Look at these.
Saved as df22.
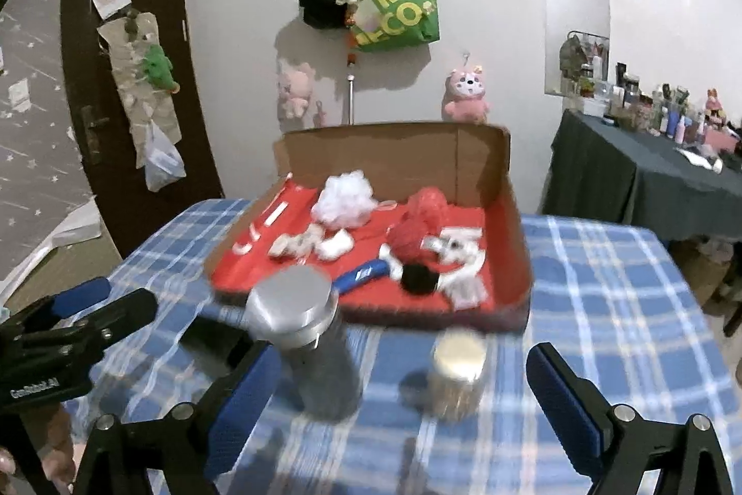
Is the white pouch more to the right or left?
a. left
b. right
a

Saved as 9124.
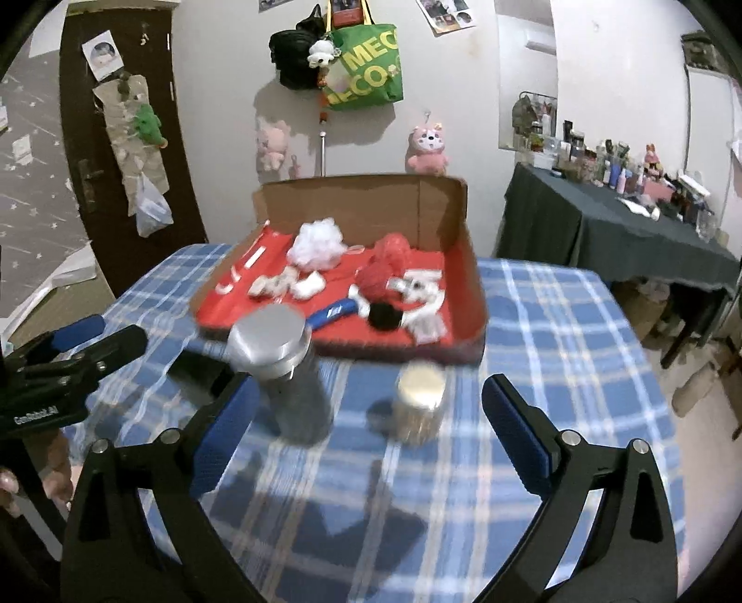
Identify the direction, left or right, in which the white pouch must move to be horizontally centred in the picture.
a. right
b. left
a

